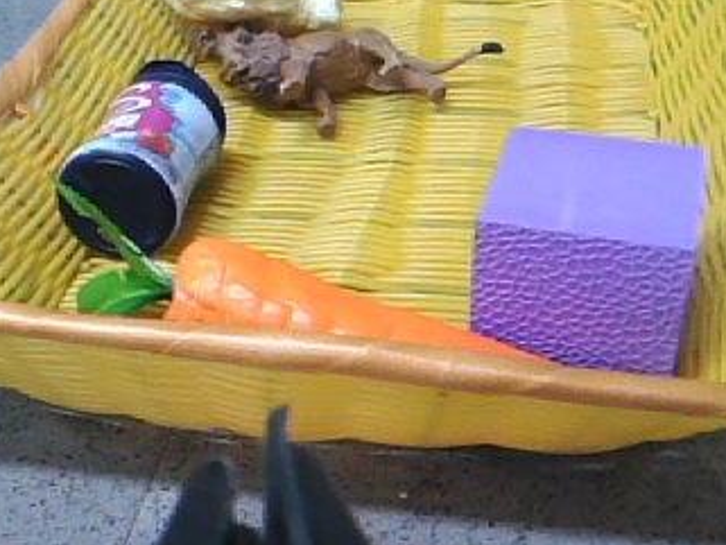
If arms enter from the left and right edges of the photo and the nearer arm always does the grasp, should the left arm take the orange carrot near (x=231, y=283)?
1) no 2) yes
2

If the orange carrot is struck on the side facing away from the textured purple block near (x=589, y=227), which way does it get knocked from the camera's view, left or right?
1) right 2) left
1

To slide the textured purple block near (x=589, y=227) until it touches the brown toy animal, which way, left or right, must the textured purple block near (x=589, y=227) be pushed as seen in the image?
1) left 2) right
1

